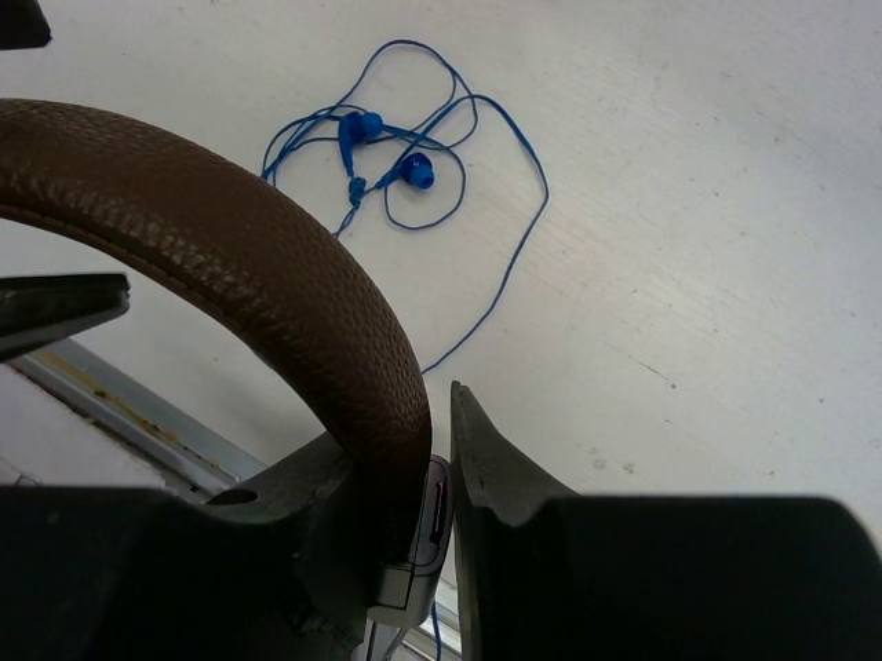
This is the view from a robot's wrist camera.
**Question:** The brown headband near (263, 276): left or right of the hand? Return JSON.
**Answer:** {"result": "left"}

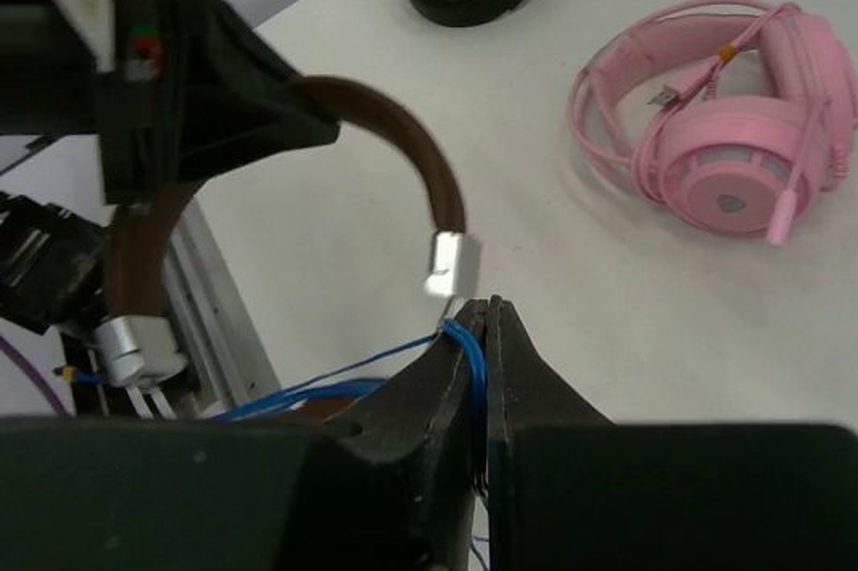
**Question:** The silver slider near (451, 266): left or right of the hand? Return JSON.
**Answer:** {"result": "left"}

